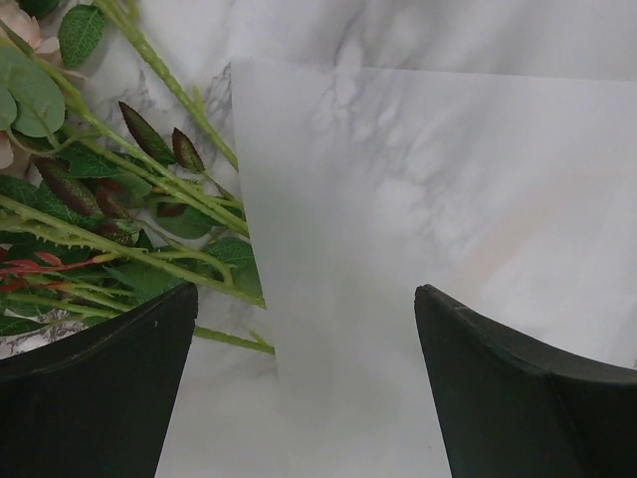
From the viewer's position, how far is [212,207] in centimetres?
20.6

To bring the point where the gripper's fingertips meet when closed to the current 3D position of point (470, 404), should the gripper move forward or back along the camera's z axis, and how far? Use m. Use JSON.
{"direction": "back", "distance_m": 0.053}

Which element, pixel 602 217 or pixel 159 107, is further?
pixel 602 217

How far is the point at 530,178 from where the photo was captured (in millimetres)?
247

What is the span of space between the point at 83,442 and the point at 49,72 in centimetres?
15.9

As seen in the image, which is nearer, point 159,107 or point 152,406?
point 152,406

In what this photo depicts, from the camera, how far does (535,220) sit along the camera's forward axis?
10.08 inches

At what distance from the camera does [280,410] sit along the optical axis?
0.277 m

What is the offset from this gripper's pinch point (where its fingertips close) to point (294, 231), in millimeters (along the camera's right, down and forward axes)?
(-10, -26, 91)

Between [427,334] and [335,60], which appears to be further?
[335,60]

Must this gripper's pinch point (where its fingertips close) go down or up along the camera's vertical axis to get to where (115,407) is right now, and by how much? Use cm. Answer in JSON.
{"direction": "down", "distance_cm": 2.0}

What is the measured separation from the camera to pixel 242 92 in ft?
0.702

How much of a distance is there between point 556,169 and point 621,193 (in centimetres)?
5.3

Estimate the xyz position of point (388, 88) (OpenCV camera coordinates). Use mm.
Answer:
(39, -89, 222)

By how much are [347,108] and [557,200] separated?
0.152 meters

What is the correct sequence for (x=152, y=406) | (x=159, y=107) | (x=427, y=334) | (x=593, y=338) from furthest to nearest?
(x=593, y=338) → (x=159, y=107) → (x=427, y=334) → (x=152, y=406)

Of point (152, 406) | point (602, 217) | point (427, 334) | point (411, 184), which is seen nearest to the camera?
point (152, 406)

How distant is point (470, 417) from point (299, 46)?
0.195m

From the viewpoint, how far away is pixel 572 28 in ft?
0.733

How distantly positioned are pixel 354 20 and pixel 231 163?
4.08 inches

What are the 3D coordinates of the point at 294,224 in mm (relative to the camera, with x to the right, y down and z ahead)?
(-17, -12, 239)

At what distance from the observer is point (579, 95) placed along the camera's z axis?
235 millimetres

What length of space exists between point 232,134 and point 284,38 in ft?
0.193

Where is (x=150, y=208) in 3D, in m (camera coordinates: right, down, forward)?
(-0.093, -0.019, 0.212)

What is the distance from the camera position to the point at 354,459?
0.979 feet

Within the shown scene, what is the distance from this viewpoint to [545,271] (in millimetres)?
268

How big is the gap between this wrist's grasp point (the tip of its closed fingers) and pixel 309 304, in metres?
0.108
